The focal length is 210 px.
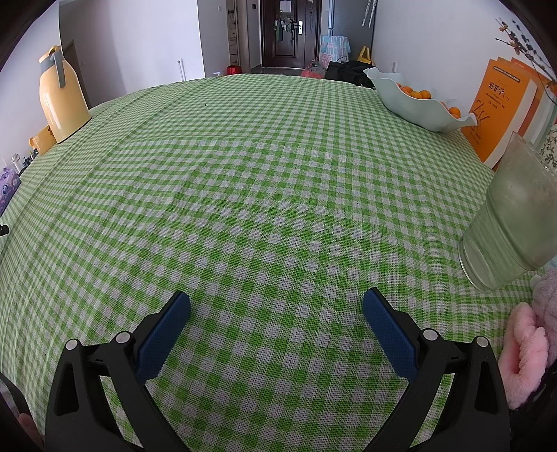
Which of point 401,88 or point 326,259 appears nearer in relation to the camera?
point 326,259

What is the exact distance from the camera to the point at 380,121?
26.0 cm

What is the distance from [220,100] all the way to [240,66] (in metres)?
2.985

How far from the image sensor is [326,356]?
9.8 centimetres

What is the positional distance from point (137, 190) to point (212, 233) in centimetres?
10.7

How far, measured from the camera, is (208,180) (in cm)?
17.9

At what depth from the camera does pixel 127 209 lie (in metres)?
0.162

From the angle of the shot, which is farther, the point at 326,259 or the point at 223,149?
the point at 223,149

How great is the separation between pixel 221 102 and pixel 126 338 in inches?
13.77

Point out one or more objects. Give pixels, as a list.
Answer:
- cloudy glass tumbler (508, 223)

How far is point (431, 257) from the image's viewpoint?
13.0 cm

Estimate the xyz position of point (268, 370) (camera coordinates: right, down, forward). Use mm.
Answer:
(-5, 72, 94)

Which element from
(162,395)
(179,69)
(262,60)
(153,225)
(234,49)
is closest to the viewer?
(162,395)

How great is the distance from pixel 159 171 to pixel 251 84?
0.294 metres

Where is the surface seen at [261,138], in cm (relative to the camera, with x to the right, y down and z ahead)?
(-1.7, -10.3, 22.0)

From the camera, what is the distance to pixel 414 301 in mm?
113

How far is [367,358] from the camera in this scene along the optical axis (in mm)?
95

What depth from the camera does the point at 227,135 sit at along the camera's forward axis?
0.743 feet
